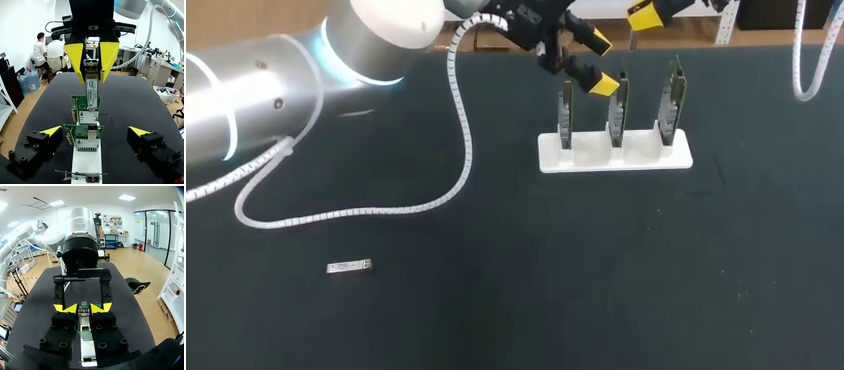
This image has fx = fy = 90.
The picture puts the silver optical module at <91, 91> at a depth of 13 cm.
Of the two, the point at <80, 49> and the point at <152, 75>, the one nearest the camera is the point at <80, 49>.
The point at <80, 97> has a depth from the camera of 20 cm.
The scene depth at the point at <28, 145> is 5 cm.
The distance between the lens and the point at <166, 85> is 166 cm.
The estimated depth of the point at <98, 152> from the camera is 22 cm.
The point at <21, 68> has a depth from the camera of 172 cm.
